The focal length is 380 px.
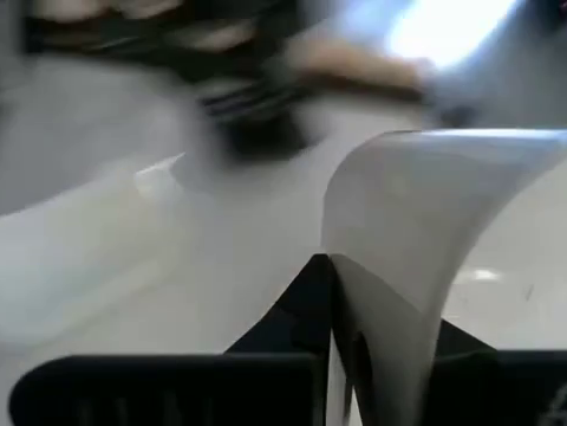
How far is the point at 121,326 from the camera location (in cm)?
45.6

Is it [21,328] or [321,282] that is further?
[21,328]

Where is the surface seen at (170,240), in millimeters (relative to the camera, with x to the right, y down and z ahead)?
(-151, 37, 525)

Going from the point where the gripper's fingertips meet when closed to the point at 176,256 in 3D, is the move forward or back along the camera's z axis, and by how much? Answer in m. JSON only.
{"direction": "forward", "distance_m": 0.407}

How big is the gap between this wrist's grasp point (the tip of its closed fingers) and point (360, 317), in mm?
28

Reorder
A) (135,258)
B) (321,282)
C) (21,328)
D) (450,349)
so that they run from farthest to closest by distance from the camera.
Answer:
(135,258) → (21,328) → (321,282) → (450,349)

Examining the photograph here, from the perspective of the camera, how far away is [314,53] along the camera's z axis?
30.57 inches

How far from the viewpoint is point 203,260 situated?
1.706 ft

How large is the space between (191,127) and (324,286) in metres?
0.592

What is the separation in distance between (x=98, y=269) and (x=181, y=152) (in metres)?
0.214

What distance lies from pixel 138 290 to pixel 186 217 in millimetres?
119

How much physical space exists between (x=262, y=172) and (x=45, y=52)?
16.10 inches

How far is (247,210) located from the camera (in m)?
0.577

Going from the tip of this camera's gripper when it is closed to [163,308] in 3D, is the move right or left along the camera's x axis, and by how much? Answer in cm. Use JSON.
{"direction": "left", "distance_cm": 16.3}

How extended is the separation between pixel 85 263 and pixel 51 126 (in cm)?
23.4

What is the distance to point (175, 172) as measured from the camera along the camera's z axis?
583mm

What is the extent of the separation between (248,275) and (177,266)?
3.65 inches

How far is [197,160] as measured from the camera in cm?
60.3

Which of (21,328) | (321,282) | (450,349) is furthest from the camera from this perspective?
(21,328)

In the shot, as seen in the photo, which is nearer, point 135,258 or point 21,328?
point 21,328

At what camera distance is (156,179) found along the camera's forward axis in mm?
570

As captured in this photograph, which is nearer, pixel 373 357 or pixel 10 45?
pixel 373 357

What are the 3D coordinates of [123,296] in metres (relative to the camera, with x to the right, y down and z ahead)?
(-0.192, 0.100, 0.473)

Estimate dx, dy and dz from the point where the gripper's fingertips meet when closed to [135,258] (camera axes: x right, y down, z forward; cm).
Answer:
(-20.6, 3.9, 39.2)

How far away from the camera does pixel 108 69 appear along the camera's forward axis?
657 mm

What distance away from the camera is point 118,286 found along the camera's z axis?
478 mm

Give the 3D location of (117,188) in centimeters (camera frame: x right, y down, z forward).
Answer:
(-23.1, -3.4, 54.8)
